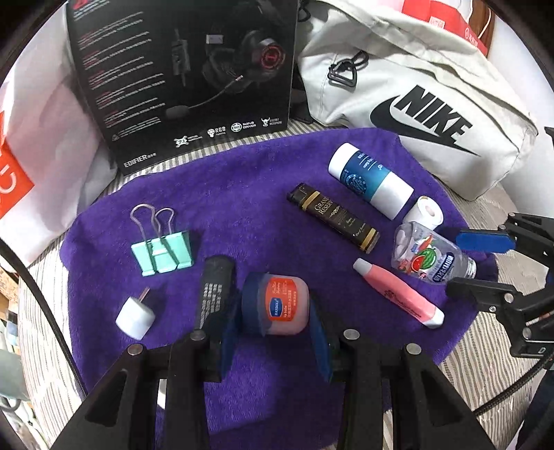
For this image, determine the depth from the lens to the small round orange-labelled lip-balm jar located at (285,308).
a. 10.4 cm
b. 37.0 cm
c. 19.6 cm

a.

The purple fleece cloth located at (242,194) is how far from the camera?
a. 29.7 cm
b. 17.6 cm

b.

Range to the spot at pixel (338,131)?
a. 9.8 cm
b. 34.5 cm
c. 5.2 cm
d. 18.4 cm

d.

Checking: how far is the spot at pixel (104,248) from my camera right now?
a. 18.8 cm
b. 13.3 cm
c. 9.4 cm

b.

